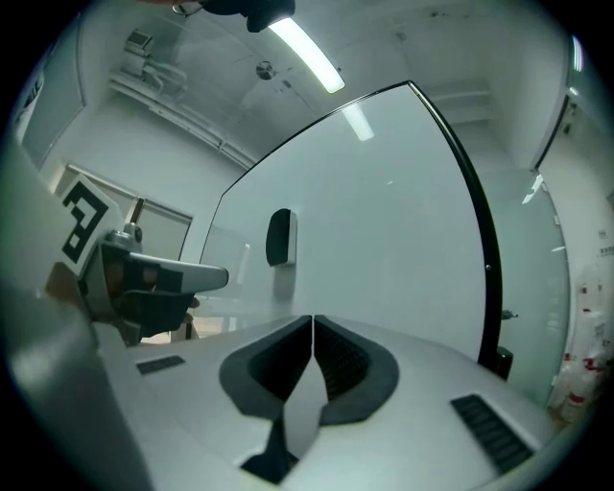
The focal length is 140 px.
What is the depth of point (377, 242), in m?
0.182
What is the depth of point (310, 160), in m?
0.339
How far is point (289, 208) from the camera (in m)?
0.328
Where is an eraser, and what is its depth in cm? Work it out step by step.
Location: (280, 237)
Endpoints: (280, 265), (282, 208)
Apparent span = √((282 − 280)² + (265 − 208)²) = 57 px
Physical span ≈ 10.8 cm
Distance from the camera = focal length × physical span / apparent span = 140 × 10.8 / 57 = 26.5 cm
